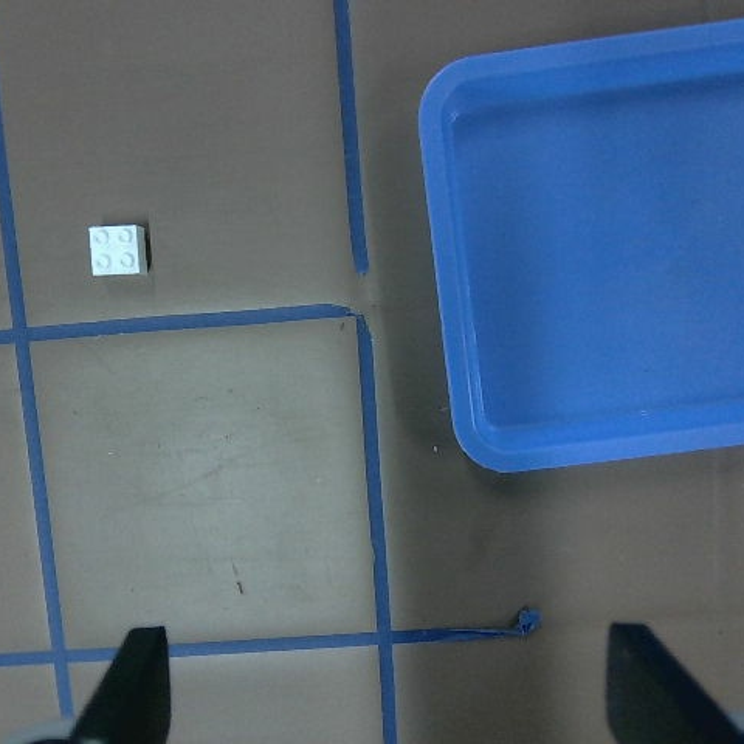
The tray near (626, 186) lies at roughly 48.1 cm from the camera.
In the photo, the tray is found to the right of the gripper.
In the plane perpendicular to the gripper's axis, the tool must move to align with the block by 16.3 cm left and 10.6 cm up.
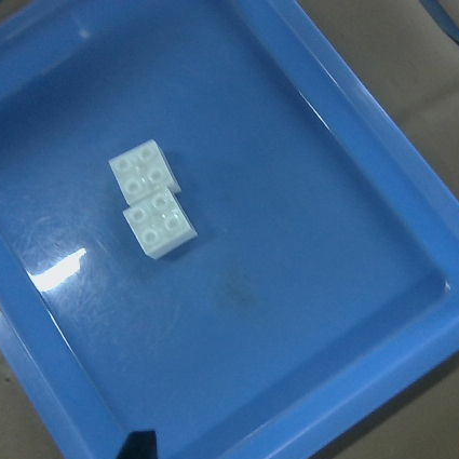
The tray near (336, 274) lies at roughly 31.4 cm from the camera.
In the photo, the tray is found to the right of the gripper.
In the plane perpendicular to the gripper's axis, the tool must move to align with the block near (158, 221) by 8.1 cm left and 6.4 cm up.
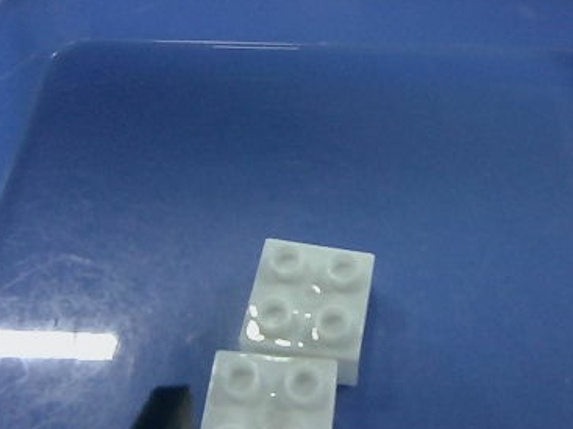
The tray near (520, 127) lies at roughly 26.4 cm from the camera.
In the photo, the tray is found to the right of the gripper.
